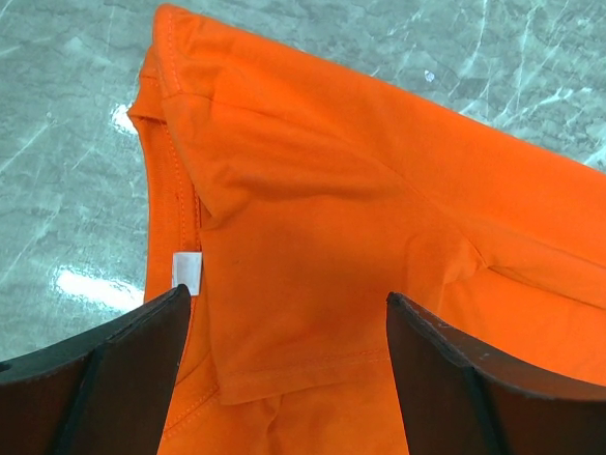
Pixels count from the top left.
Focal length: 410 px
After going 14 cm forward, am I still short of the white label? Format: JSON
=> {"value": false}
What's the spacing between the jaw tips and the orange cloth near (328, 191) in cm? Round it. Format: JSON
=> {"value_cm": 11}
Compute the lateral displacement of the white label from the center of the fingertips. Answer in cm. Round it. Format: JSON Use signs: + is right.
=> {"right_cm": -6}
